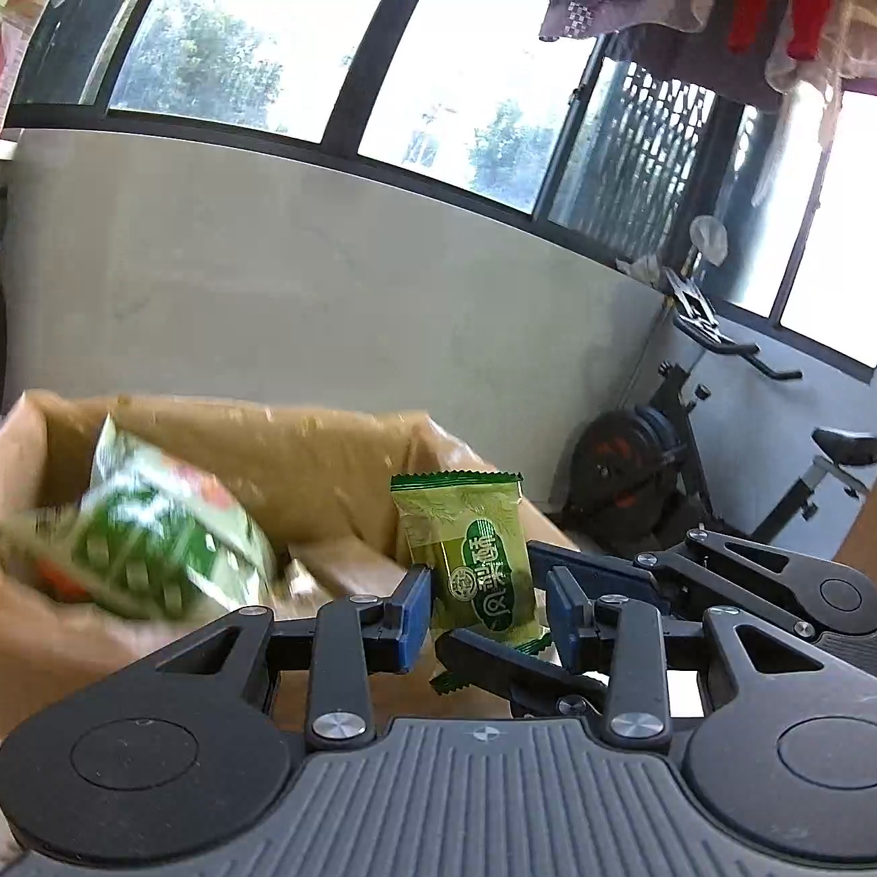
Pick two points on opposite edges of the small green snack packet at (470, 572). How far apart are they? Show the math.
True size ≈ 4.8 cm
Edge pixels: (454, 470), (481, 635)
Apparent size = √((481 − 454)² + (635 − 470)²) = 167 px
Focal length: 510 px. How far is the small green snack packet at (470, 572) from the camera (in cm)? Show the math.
Depth = focal length × true size ÷ apparent size = 510 × 4.8 ÷ 167 = 14.7 cm
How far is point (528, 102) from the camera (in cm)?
137.7
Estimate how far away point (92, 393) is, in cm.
100.7
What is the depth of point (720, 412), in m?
1.633
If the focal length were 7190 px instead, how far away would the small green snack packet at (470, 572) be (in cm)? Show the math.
Depth = focal length × true size ÷ apparent size = 7190 × 4.8 ÷ 167 = 206.7 cm
